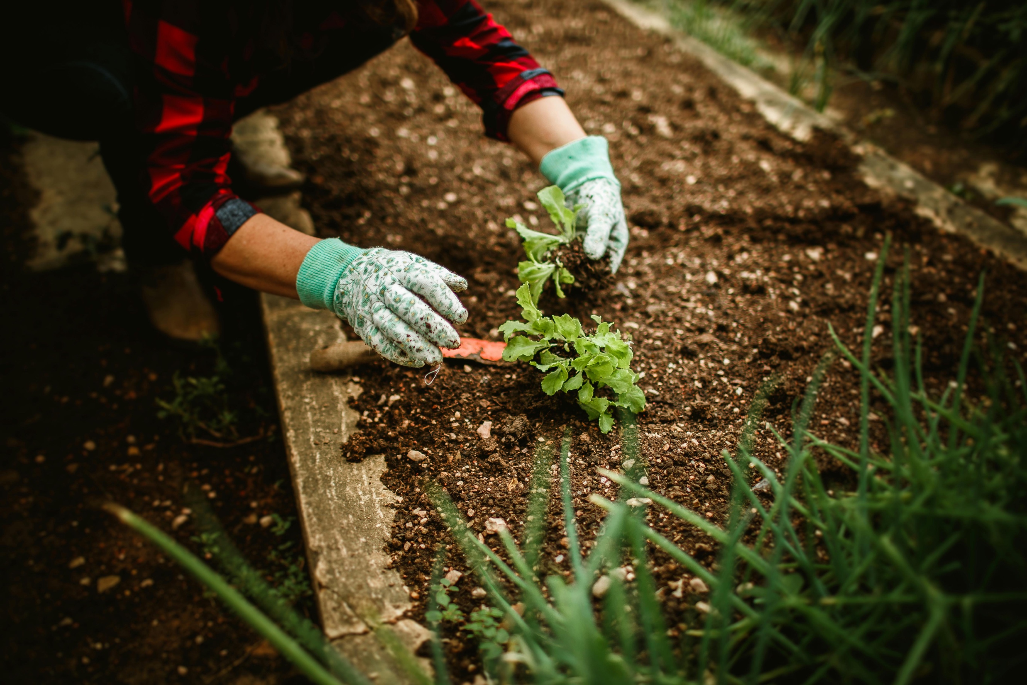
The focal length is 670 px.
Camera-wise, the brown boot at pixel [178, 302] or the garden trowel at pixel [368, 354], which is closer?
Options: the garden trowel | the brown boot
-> the garden trowel
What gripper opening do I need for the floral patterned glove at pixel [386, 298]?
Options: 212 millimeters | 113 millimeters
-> 113 millimeters
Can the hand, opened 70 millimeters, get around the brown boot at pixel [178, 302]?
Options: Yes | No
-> No
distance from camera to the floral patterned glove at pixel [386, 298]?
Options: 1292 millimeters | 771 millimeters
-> 771 millimeters
